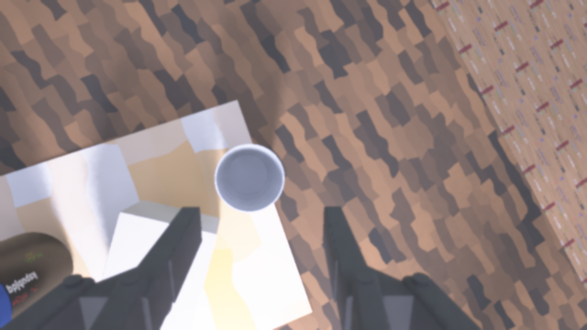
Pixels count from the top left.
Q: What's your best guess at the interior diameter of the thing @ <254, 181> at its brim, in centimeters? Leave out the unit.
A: 6.0
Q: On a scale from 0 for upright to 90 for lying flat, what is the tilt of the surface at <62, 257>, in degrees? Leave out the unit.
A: 0
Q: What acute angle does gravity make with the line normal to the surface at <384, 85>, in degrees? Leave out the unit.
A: 0
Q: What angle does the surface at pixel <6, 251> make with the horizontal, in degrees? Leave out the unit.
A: 90
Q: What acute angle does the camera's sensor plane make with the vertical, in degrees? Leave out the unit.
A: 80
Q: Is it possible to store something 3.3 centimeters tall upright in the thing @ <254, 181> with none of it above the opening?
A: yes
